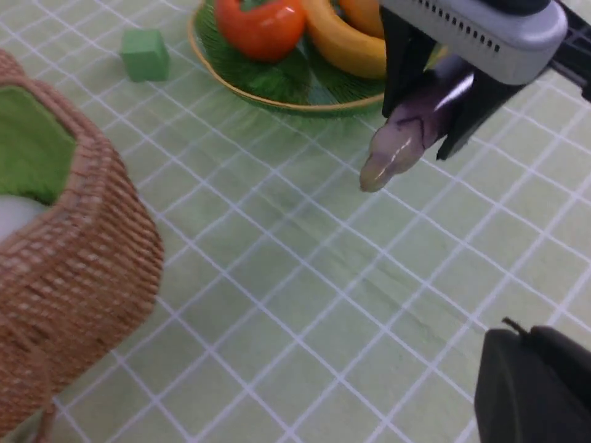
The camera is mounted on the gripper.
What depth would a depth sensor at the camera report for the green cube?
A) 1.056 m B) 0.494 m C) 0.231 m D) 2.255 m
B
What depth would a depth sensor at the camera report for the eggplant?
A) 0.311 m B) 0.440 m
A
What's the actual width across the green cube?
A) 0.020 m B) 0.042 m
B
